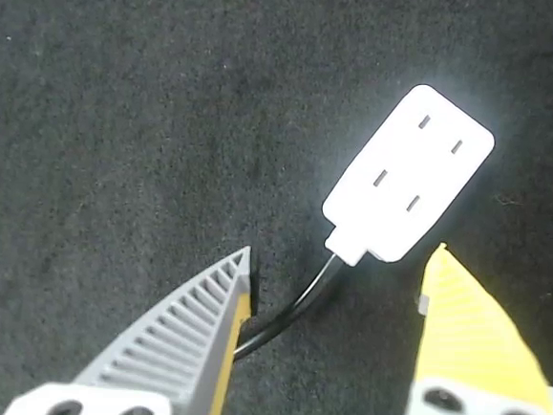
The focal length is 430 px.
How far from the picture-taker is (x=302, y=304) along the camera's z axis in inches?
5.90

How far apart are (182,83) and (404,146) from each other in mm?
79

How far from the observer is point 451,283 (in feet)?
0.367

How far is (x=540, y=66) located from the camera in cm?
14.3

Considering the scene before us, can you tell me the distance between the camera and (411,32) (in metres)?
0.146

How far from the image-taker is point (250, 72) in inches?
5.93

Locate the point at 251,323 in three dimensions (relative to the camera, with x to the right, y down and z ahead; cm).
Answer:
(-0.9, 4.0, 15.2)

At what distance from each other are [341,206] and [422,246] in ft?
0.118

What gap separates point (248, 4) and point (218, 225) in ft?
0.256

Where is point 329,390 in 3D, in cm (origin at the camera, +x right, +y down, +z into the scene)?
(1.8, 6.2, 15.0)

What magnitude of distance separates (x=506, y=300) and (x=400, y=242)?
47 mm

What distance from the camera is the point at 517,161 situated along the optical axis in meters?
0.144

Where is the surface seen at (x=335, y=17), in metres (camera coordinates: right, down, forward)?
(0.020, -0.065, 0.148)

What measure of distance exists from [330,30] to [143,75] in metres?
0.068

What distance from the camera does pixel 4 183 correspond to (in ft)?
0.521

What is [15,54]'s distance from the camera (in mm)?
158

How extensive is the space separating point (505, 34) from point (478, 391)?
11.9cm

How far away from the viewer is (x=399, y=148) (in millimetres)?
129
